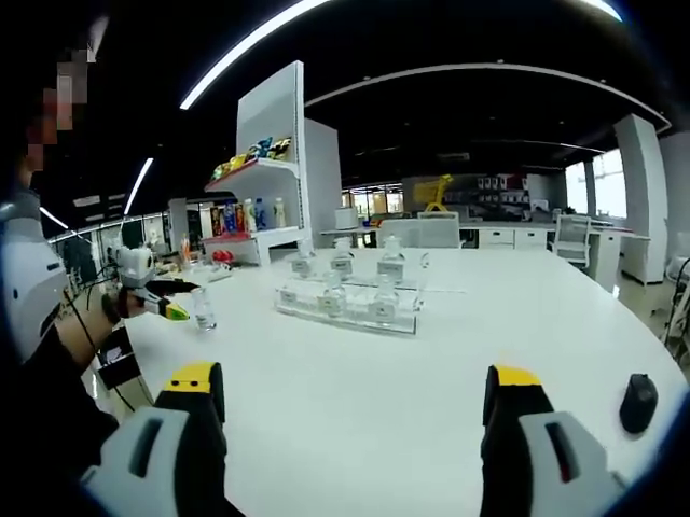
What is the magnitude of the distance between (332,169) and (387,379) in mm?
3860

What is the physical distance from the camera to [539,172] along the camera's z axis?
3670 millimetres

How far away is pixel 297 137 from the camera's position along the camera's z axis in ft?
3.964

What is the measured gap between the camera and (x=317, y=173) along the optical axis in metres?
3.366

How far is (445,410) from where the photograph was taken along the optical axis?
7.67 inches

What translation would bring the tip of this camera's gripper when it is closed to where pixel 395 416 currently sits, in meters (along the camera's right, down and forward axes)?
(0.033, 0.115, 0.074)

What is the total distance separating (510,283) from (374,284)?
1.357 ft

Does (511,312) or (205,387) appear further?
(511,312)

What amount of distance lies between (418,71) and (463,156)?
310.4 centimetres

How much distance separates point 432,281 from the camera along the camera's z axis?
633mm

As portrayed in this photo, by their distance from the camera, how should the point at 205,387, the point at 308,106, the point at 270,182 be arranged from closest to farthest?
the point at 205,387, the point at 270,182, the point at 308,106

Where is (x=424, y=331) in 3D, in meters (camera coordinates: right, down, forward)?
(0.125, 0.128, 0.377)

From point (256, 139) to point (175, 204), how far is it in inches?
260.83

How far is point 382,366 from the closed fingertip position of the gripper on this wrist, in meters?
0.195

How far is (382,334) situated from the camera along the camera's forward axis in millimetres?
383

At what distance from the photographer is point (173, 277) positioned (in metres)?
0.951

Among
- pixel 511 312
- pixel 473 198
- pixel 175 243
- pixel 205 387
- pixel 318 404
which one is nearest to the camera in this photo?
pixel 205 387

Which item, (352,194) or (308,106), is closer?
(308,106)

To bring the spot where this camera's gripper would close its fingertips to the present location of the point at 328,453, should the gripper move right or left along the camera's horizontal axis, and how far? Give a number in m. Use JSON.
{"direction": "left", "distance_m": 0.036}

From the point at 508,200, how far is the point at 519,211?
0.359m

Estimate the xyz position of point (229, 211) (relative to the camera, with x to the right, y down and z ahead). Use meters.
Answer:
(-0.737, -0.281, 1.179)

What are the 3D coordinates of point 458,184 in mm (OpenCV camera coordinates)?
(2453, -1747, 4739)

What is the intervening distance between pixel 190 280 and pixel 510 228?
269.6cm

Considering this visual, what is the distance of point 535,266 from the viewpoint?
0.636 metres

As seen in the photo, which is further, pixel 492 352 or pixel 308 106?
pixel 308 106

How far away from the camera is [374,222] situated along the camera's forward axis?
3.205 m

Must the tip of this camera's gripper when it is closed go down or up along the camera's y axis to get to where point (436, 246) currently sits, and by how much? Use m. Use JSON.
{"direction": "up", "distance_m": 0.127}
